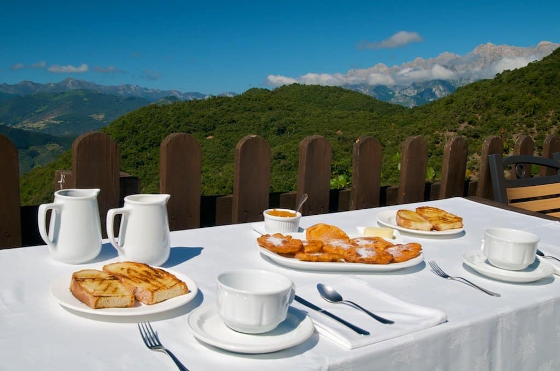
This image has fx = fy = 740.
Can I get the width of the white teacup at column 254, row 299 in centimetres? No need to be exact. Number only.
10
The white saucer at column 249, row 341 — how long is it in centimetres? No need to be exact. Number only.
16
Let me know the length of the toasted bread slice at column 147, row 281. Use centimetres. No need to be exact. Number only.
13
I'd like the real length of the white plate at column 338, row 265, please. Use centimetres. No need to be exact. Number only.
27
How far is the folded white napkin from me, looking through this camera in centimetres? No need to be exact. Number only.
105
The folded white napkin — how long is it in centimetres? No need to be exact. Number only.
22
